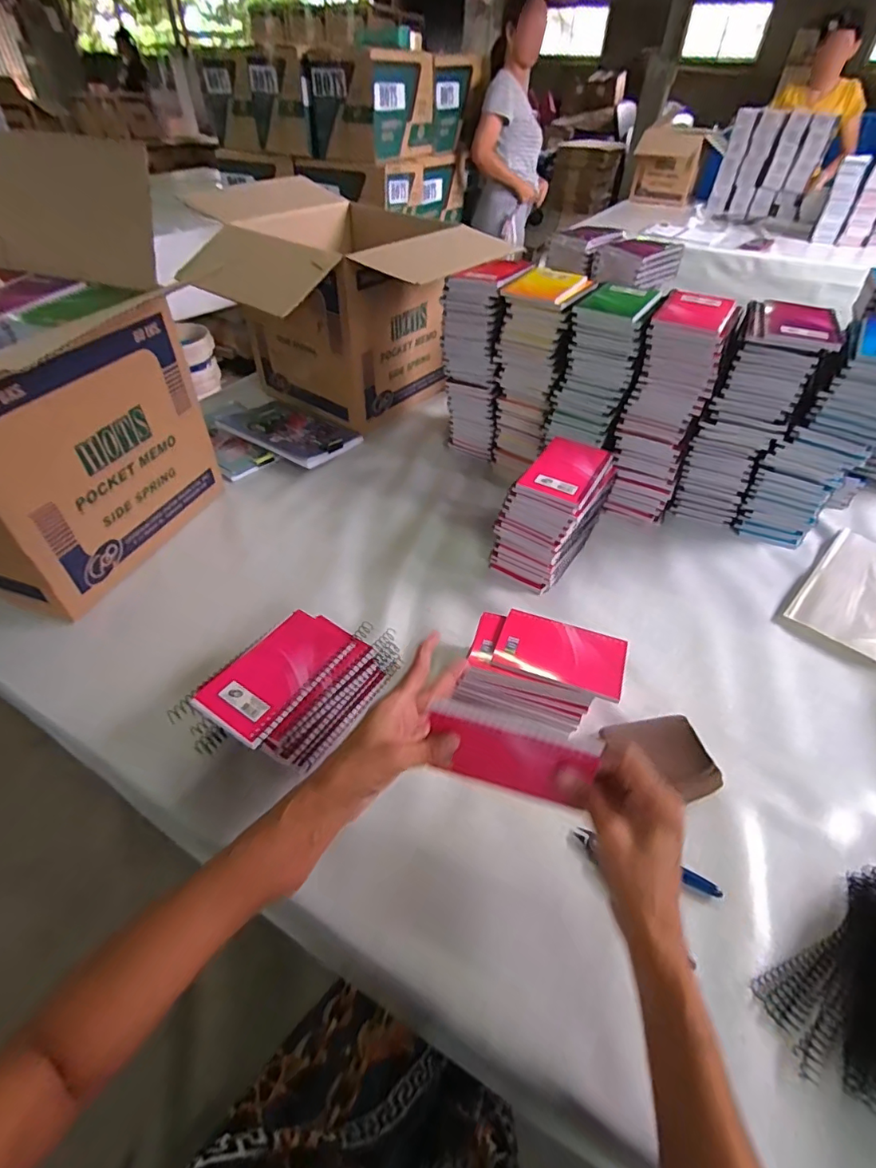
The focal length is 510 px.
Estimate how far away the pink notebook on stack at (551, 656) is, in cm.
53.2
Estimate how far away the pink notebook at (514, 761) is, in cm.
38.8
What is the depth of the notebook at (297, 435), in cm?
91.3
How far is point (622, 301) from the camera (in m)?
0.68
